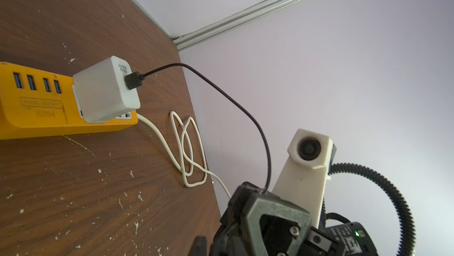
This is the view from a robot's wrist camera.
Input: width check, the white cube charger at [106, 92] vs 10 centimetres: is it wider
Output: No.
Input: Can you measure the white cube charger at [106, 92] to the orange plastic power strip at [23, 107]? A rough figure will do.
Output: About 6 centimetres.
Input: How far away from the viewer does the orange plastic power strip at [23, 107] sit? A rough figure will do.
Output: About 15 centimetres.
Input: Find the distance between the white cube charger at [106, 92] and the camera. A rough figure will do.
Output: About 19 centimetres.
